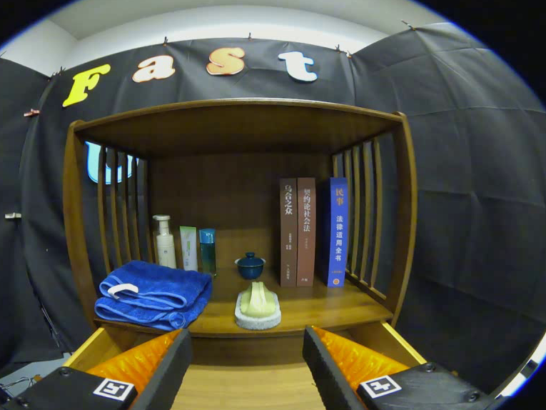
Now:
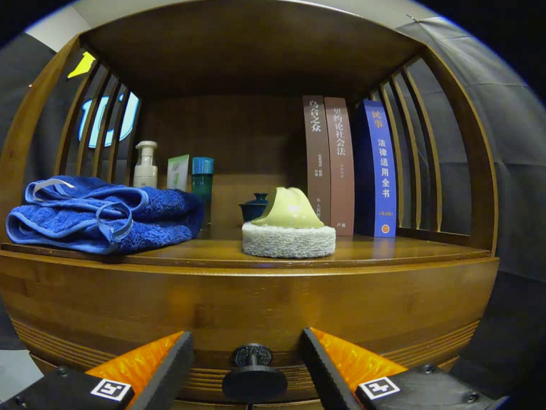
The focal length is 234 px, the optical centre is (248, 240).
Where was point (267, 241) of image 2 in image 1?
[245, 323]
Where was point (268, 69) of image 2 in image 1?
[252, 142]
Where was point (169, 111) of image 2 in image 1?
[171, 169]
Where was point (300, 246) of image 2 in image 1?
[260, 325]
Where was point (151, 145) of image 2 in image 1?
[166, 219]
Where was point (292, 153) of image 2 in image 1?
[275, 209]
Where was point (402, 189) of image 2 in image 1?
[356, 248]
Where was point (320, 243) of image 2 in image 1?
[270, 322]
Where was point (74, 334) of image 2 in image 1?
hidden
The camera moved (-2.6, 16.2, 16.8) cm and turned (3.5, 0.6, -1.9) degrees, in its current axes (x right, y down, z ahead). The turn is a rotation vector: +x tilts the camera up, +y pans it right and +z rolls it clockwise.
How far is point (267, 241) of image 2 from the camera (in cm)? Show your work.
In image 1: (245, 323)
Lens distortion: too large to triangulate
Estimated depth ≈ 15.7 cm
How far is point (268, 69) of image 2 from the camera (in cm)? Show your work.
In image 1: (252, 142)
Lens distortion: too large to triangulate
Estimated depth ≈ 34.3 cm
